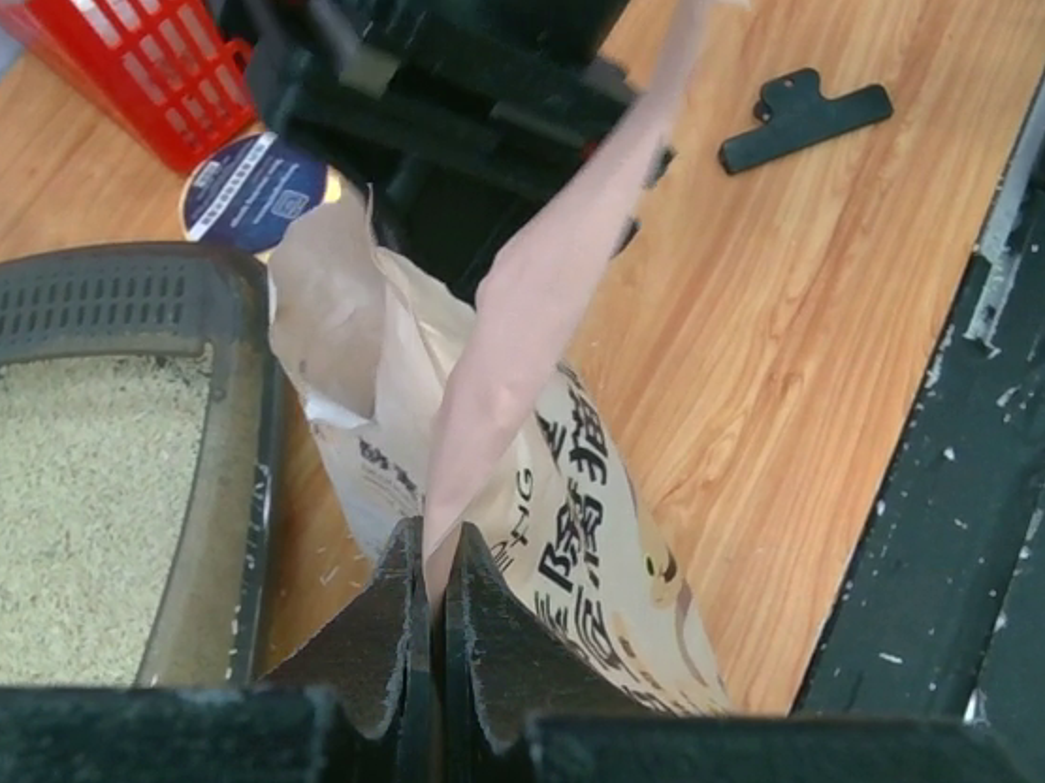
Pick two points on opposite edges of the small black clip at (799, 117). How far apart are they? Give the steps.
True size ≈ 4.5 cm
Opposite edges: (785, 76), (810, 145)
Apparent size = √((810 - 785)² + (145 - 76)²) = 73 px
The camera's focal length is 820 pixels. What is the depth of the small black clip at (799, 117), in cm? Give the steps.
Distance from the camera = focal length × true size / apparent size = 820 × 4.5 / 73 = 50.5 cm
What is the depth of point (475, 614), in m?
0.098
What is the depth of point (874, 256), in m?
0.445
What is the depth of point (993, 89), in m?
0.470
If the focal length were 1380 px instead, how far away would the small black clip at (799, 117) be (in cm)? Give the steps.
Distance from the camera = focal length × true size / apparent size = 1380 × 4.5 / 73 = 85.1 cm
